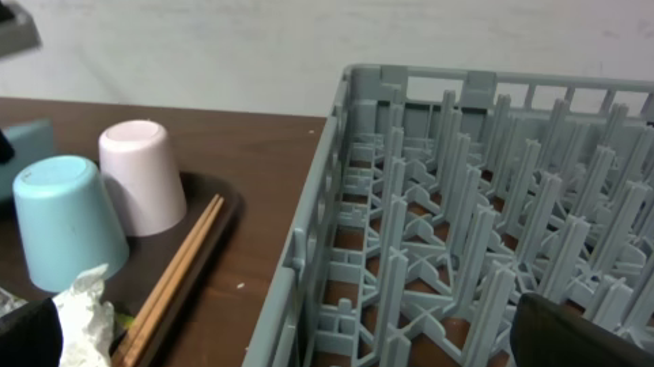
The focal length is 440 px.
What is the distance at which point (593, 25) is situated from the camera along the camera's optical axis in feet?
1.76

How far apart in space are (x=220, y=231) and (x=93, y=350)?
148 millimetres

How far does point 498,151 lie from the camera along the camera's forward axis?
0.49m

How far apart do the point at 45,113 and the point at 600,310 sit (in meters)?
0.67

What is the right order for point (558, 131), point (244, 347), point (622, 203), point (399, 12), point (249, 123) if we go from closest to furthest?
point (244, 347) < point (622, 203) < point (558, 131) < point (399, 12) < point (249, 123)

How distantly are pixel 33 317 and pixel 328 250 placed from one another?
0.855ft

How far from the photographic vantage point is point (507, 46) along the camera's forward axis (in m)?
0.56

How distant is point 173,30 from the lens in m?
0.57

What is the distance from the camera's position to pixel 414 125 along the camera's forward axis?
0.50 meters

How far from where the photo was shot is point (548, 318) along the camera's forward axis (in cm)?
8.7

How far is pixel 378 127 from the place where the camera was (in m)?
0.50

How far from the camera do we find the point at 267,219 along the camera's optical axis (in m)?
0.41

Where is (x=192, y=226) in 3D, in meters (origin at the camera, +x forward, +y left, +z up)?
(0.385, 0.120, -0.038)

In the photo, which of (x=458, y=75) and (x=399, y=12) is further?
(x=399, y=12)

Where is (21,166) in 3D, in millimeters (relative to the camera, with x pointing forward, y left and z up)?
(354, 262, 14)

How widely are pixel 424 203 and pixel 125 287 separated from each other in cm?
27.4

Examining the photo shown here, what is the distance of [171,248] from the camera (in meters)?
0.36

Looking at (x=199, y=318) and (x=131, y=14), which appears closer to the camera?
(x=199, y=318)

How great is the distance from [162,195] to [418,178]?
0.26m

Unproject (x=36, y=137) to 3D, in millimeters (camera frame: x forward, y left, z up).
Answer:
(375, 263, 41)

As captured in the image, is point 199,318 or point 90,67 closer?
point 199,318

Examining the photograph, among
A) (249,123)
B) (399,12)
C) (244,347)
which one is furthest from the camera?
(249,123)

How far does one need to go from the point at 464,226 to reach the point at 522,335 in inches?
10.45
